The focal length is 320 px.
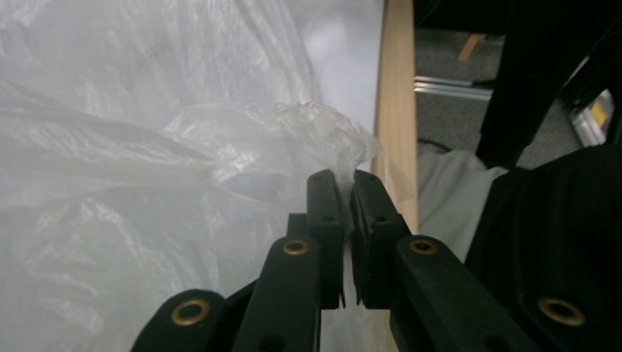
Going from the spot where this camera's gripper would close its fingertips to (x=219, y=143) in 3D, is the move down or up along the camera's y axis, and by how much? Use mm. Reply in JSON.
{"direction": "up", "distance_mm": 25}

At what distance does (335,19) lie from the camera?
0.227 meters

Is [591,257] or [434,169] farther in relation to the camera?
[434,169]

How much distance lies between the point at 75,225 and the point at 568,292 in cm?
26.6

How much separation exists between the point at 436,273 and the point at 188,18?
0.759 feet

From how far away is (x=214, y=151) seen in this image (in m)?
0.165

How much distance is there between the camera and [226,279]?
0.129 m

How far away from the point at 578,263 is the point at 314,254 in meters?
0.205

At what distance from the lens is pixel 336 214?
0.264 feet

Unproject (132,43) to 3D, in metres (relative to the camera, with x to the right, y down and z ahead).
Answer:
(-0.120, -0.090, 0.213)

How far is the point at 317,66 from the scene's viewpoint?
0.202m

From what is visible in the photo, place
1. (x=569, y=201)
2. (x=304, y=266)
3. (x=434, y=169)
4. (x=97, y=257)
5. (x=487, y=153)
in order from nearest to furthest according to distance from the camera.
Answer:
(x=304, y=266) < (x=97, y=257) < (x=569, y=201) < (x=434, y=169) < (x=487, y=153)

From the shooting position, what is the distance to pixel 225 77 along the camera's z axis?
19.5 cm

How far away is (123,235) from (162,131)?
0.061 meters

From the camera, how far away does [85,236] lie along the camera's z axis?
14.8 centimetres

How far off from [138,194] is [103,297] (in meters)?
0.051

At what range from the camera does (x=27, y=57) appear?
0.690 feet

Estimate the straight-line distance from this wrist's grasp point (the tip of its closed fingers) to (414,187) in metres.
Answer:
0.060

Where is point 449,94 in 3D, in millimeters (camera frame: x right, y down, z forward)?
(510, -302, 1170)

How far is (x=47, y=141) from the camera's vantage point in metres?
0.177

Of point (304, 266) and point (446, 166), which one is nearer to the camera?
point (304, 266)

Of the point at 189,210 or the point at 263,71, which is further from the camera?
the point at 263,71

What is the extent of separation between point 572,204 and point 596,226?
0.022 meters

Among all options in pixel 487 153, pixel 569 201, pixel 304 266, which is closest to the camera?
pixel 304 266

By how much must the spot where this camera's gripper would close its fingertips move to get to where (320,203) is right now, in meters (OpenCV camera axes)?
(-0.007, 0.000, -0.026)

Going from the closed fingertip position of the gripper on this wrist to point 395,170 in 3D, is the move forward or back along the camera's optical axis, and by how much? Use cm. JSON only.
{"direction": "forward", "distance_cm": 5.0}

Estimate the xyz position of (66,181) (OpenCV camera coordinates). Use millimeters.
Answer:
(-130, 2, 168)
